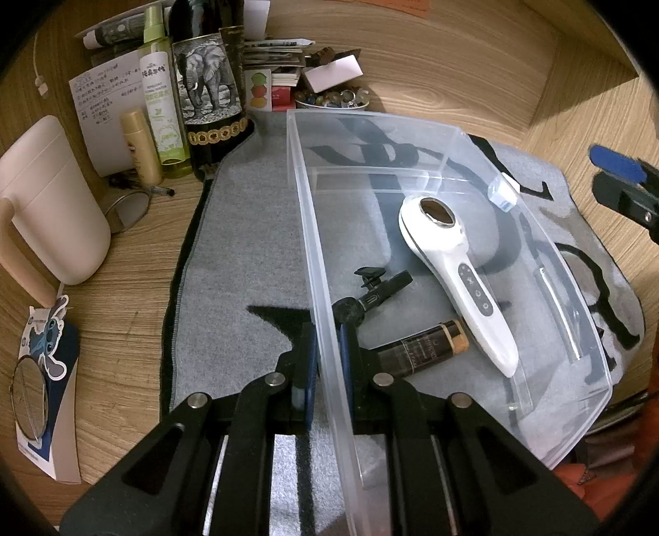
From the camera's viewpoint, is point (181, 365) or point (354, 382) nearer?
point (354, 382)

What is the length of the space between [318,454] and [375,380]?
76 millimetres

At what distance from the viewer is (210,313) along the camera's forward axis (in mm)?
153

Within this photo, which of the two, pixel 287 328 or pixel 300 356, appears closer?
pixel 300 356

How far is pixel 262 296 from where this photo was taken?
0.163 m

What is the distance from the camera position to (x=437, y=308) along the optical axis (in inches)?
6.65

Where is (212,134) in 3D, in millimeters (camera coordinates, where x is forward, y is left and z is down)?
(196, 110, -124)

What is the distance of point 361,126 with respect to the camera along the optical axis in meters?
0.185

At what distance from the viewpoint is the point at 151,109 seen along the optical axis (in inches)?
6.98

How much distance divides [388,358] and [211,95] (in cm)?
24.3

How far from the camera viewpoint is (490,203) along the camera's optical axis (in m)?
0.183

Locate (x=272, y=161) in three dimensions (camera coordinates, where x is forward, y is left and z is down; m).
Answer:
(0.242, 0.059, -0.110)

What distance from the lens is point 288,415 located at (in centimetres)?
6.5

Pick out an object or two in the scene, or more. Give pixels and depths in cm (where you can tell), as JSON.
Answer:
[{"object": "small mirror", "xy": [29, 400]}, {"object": "grey mat", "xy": [247, 231], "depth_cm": 19.3}, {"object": "elephant label", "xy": [210, 90], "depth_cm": 16.1}, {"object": "pink mug", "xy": [53, 206]}, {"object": "tan cap", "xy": [459, 339], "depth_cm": 13.8}, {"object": "black clip-on microphone", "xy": [375, 292], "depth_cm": 15.5}]

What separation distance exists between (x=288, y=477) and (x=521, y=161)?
21.59 inches

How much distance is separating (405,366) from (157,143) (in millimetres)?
315

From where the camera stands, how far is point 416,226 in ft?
0.554

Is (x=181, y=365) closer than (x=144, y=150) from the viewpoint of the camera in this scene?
Yes
